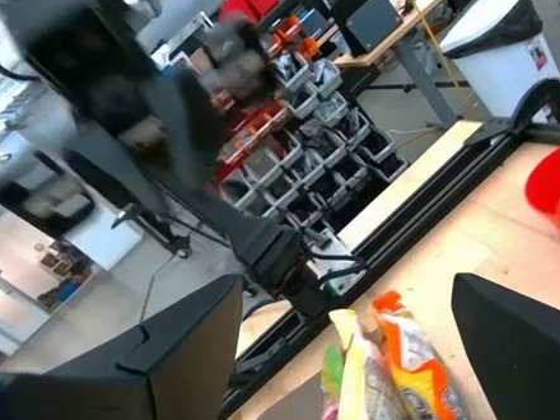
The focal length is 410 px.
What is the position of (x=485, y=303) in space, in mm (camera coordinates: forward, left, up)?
(86, -45, -20)

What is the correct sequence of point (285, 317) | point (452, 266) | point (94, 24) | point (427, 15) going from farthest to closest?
point (427, 15)
point (285, 317)
point (452, 266)
point (94, 24)

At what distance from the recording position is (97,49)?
0.242 meters

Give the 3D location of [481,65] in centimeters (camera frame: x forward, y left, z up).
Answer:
(181.7, -91.6, 65.5)

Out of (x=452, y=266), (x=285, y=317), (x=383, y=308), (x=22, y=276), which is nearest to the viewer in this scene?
(x=383, y=308)

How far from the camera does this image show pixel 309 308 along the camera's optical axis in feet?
1.816

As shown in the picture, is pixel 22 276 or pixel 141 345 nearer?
pixel 141 345

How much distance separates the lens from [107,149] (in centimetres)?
24.0

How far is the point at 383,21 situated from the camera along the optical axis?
6.623 ft

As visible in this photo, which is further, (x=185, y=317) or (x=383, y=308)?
(x=383, y=308)

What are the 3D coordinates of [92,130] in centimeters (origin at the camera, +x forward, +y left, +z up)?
(24.4, 10.7, 4.6)

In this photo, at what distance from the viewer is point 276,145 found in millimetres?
2173

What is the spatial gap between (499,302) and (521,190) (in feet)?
1.552

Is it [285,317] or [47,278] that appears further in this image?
[47,278]

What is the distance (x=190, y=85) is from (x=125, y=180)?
65 mm

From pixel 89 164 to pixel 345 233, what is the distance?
0.515m

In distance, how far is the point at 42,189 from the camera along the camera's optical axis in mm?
253

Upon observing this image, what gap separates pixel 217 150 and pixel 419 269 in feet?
1.187

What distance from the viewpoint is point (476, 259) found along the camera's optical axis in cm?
45.5

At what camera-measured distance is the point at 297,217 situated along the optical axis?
2256 millimetres

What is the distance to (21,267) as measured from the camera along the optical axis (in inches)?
191.15

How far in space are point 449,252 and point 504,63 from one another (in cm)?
166.7

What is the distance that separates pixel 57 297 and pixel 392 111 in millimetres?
4308
